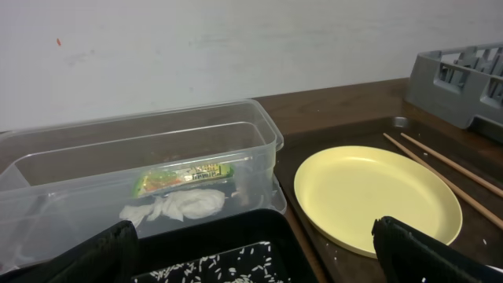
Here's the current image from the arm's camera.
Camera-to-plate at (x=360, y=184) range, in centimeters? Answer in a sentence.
Seen from the camera, the plate lies at a depth of 34.3cm.

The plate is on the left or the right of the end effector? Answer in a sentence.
For alignment with the plate, the direction of travel is right.

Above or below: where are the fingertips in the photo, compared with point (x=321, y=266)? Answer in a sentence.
In the photo, the fingertips are above point (x=321, y=266).

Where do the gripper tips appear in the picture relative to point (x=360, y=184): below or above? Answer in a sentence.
The gripper tips appear below point (x=360, y=184) in the picture.

